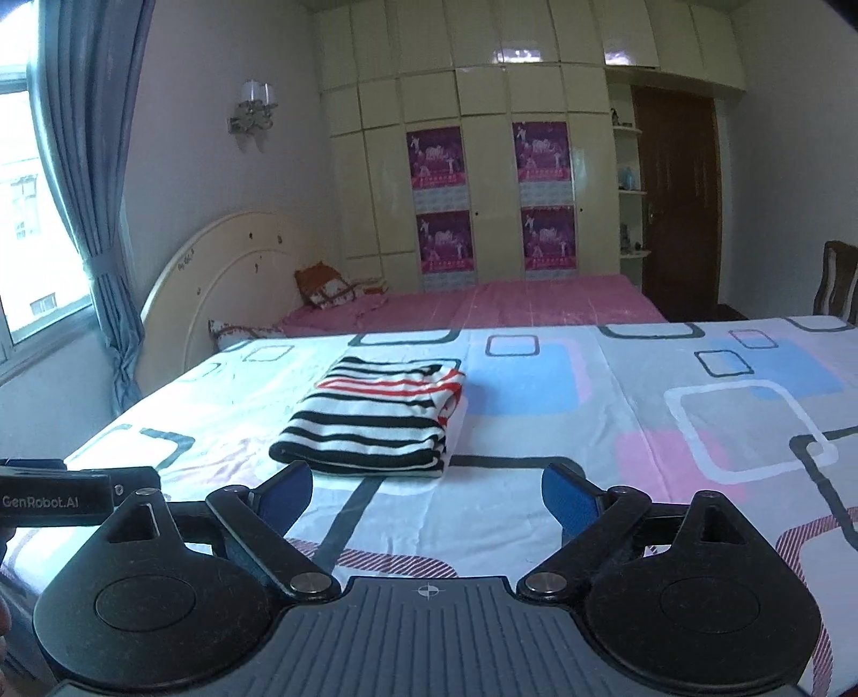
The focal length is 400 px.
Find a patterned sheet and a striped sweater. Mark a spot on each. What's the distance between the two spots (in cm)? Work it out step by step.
Patterned sheet: pixel (749, 410), depth ≈ 45.9 cm
Striped sweater: pixel (370, 417), depth ≈ 48.2 cm
Offset across the image ≈ 55.4 cm
Depth offset = 48.2 - 45.9 = 2.3 cm
Distance = √(offset across the image² + depth offset²) = √(55.4² + 2.3²) = 55.4 cm
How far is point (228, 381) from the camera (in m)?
0.742
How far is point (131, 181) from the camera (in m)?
1.007
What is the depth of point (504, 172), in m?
2.493
